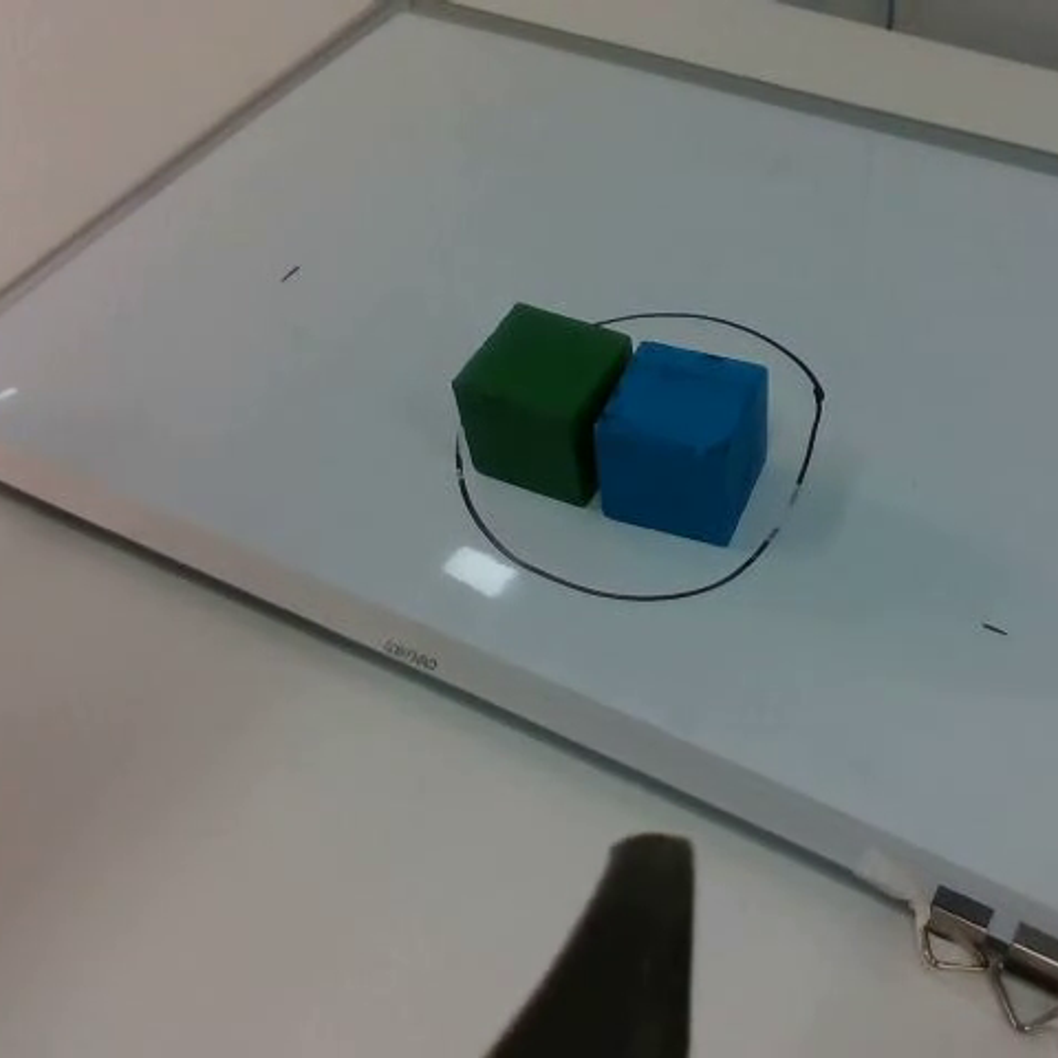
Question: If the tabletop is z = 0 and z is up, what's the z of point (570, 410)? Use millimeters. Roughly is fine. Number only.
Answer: 53

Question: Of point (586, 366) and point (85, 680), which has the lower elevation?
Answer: point (85, 680)

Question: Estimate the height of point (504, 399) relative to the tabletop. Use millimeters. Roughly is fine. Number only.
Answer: 52

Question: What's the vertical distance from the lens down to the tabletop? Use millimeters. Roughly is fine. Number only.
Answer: 381

